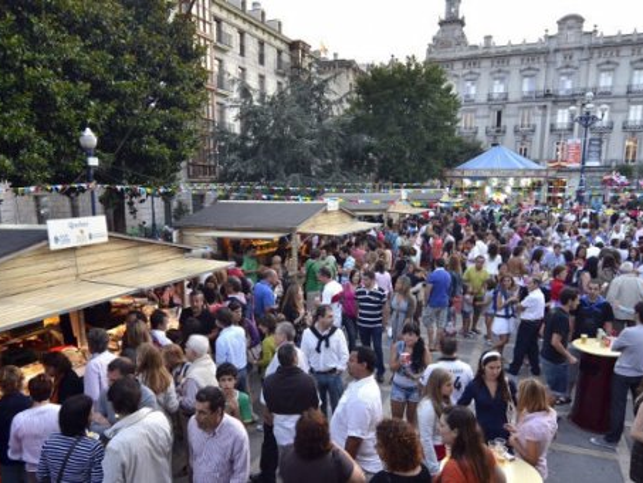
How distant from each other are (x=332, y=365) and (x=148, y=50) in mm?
15118

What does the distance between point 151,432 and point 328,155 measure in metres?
25.0

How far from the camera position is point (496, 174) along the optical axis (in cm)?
2837

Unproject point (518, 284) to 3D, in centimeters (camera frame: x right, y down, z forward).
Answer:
(383, 84, 931)

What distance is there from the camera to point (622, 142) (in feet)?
157

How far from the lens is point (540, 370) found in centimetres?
810

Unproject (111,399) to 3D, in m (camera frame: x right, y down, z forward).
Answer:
(-1.56, 1.17, 3.47)

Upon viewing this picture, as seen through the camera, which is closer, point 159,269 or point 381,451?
point 381,451

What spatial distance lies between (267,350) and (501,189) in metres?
31.0

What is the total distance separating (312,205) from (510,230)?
8.29m

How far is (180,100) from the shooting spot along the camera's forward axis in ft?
58.4

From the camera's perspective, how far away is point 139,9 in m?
17.2

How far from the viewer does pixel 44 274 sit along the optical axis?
7.24m

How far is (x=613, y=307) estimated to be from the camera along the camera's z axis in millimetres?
8032

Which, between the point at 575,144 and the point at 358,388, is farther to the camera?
the point at 575,144

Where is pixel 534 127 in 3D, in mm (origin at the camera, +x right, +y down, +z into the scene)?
(22645, -12170, 51035)

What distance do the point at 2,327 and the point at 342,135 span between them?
86.8 feet

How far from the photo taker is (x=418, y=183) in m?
33.6

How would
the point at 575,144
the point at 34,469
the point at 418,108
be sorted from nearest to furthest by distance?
the point at 34,469 < the point at 575,144 < the point at 418,108

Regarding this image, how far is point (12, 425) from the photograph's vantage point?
156 inches

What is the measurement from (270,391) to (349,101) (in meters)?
30.8

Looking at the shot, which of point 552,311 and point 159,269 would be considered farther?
point 159,269

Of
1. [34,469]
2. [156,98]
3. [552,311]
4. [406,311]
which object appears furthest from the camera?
[156,98]
